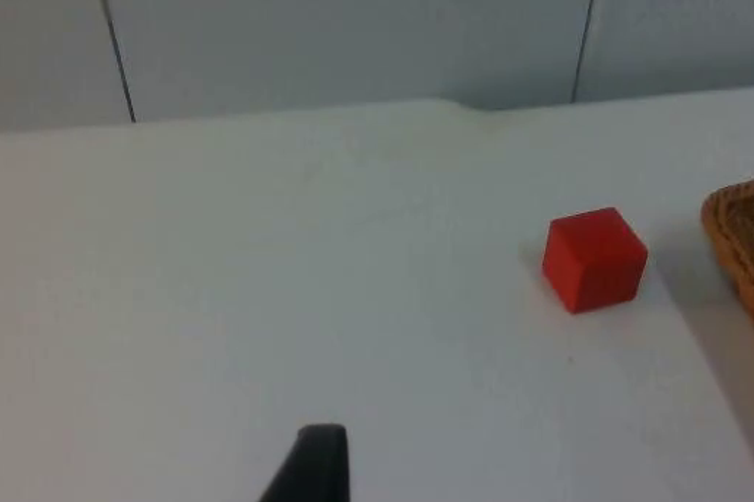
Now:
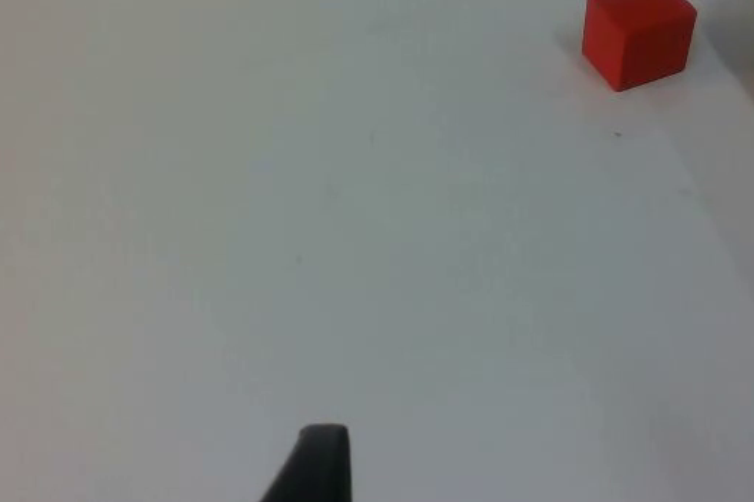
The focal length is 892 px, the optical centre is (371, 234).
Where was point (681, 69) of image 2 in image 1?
[632, 297]
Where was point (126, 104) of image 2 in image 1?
[106, 274]
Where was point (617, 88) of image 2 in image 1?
[572, 310]
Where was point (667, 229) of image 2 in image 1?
[609, 463]
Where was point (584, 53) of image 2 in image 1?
[544, 274]
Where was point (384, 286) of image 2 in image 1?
hidden
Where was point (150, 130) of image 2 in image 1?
[127, 304]
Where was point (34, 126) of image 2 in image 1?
[13, 287]
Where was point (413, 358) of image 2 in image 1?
out of view
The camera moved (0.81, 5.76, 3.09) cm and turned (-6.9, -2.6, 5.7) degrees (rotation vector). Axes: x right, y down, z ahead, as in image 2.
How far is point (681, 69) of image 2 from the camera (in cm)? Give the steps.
In image 1: (632, 297)
Lens distortion: small
With the camera's turn undone = (632, 297) rotated by (6.9, 2.6, -5.7) degrees = (676, 161)
Parallax in y = 161 - 69 = 92 px
Pixels from centre = 161 - 234 = -73 px
Depth = (focal length · move down - pixels from centre · move ahead) / parallax = (892 · 5.76 - (-73) · 3.09) / 92 = (5137.92 - (-225.57)) / 92 = 5363.49 / 92 = 58.3 cm
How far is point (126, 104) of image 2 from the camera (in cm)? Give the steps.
In image 1: (106, 274)
Lens distortion: small
With the camera's turn undone = (106, 274) rotated by (6.9, 2.6, -5.7) degrees = (149, 191)
Parallax in y = 191 - 104 = 87 px
Pixels from centre = 191 - 234 = -43 px
Depth = (focal length · move down - pixels from centre · move ahead) / parallax = (892 · 5.76 - (-43) · 3.09) / 87 = (5137.92 - (-132.87)) / 87 = 5270.79 / 87 = 60.6 cm
